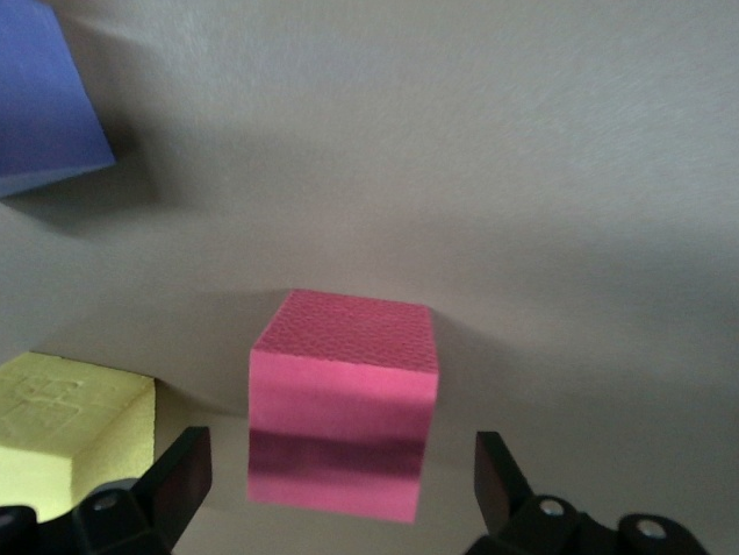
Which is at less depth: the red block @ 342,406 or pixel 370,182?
the red block @ 342,406
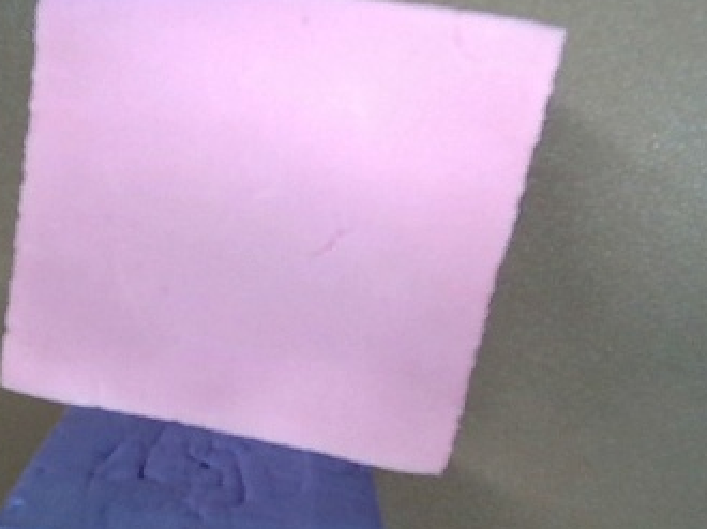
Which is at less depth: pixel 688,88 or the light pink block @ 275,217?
the light pink block @ 275,217
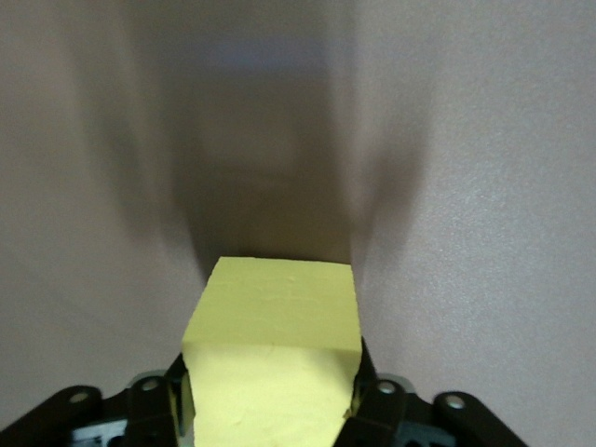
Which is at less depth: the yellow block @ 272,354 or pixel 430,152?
the yellow block @ 272,354
